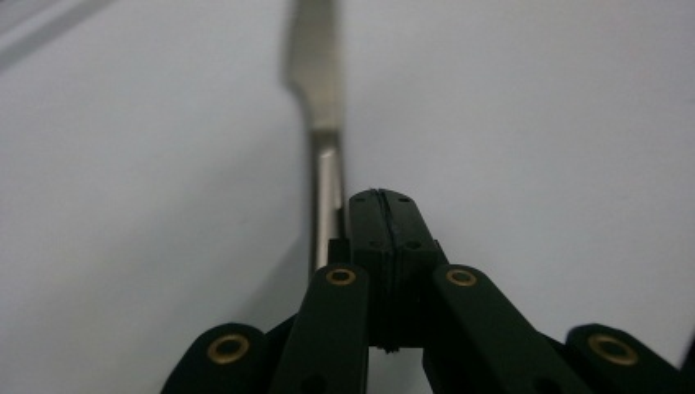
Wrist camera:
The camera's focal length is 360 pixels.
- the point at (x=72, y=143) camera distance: 5 in
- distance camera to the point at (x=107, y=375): 4 in
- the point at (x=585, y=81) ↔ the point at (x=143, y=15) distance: 7 in
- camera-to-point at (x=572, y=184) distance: 5 in
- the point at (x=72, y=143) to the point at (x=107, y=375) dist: 3 in
